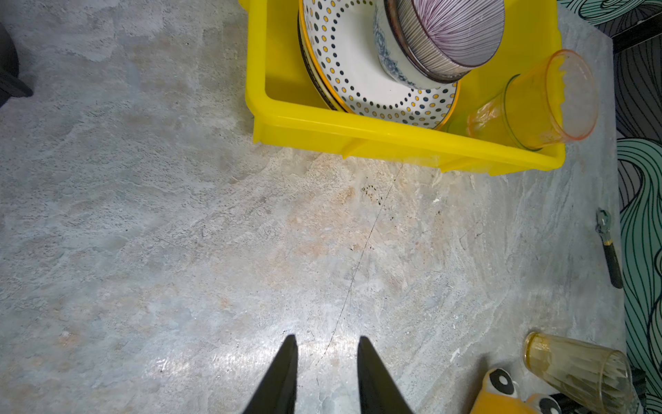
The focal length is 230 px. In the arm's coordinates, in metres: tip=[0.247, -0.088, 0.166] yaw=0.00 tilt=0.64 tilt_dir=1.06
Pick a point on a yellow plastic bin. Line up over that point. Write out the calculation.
Yellow plastic bin: pixel (295, 121)
Where the gripper would land: (270, 278)
Offset right in the picture ≈ 0.002 m
Offset up in the picture ≈ 0.116 m
Picture right, in the arm's axes = (cos(yaw), sin(yaw)) = (cos(0.00), sin(0.00)) = (1.000, 0.000)
Picture up, in the arm's axes = (-sin(yaw), cos(yaw)) = (0.000, 1.000)
Move = offset right × picture right + offset up × picture up = 0.002 × (1.000, 0.000) + 0.116 × (0.000, 1.000) = (0.002, 0.116) m
Target = tip + move = (0.247, -0.088) + (0.002, 0.116) = (0.249, 0.028) m
Distance to move = √(0.002² + 0.116²) = 0.116 m
Lined up before the move (within 0.02 m)? 0.116 ≥ 0.02, so no
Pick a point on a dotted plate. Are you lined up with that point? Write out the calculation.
Dotted plate: pixel (336, 25)
Where the gripper would land: (270, 278)
Offset right in the picture ≈ 0.059 m
Offset up in the picture ≈ 0.249 m
Picture right, in the arm's axes = (cos(yaw), sin(yaw)) = (cos(0.00), sin(0.00)) = (1.000, 0.000)
Picture up, in the arm's axes = (-sin(yaw), cos(yaw)) = (0.000, 1.000)
Move = offset right × picture right + offset up × picture up = 0.059 × (1.000, 0.000) + 0.249 × (0.000, 1.000) = (0.059, 0.249) m
Target = tip + move = (0.247, -0.088) + (0.059, 0.249) = (0.306, 0.161) m
Distance to move = √(0.059² + 0.249²) = 0.256 m
Lined up (within 0.02 m)? 0.256 ≥ 0.02, so no
